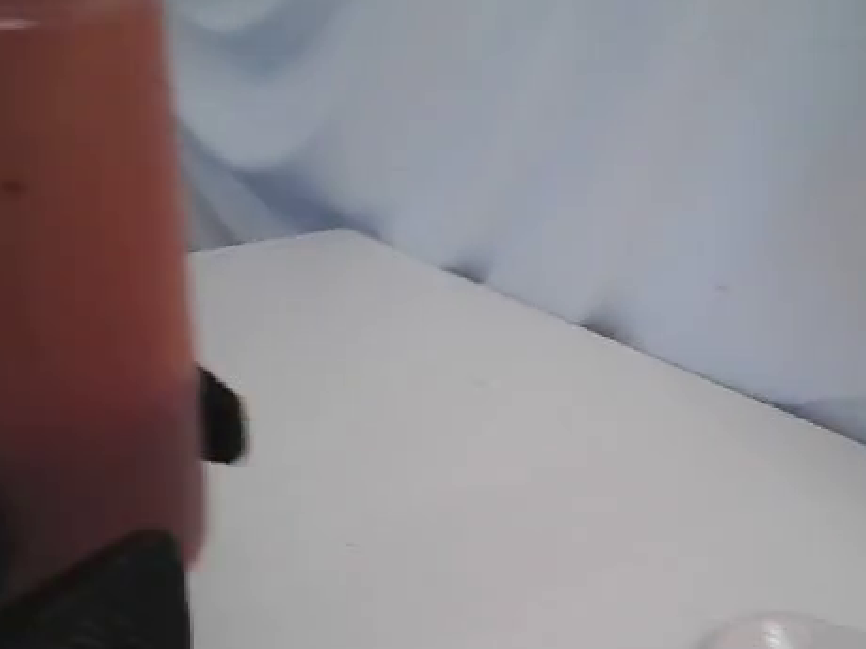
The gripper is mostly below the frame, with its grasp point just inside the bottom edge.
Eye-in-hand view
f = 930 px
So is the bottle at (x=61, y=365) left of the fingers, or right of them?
left
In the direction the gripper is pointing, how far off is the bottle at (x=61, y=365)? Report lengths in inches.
about 3.0 inches
